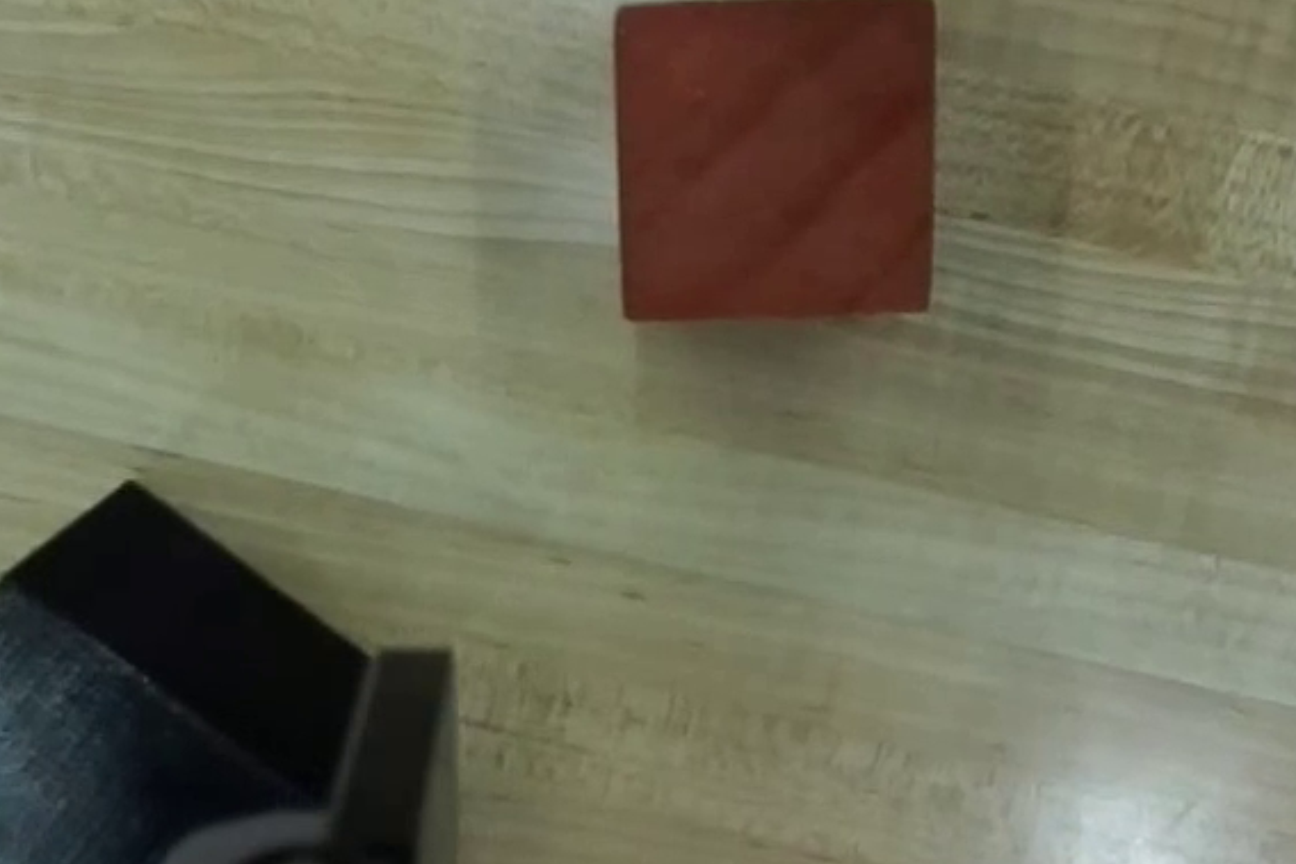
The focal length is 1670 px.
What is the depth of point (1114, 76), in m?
0.304
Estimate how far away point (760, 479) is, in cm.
32.7
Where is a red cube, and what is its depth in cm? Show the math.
Location: (772, 87)
Opposite edges: (620, 161), (932, 152)
Size in pixels = √((932 - 620)² + (161 - 152)²) = 312 px
True size ≈ 4.8 cm
Distance from the camera = focal length · true size / size in pixels = 1670 · 4.8 / 312 = 25.7 cm
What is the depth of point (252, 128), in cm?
31.5
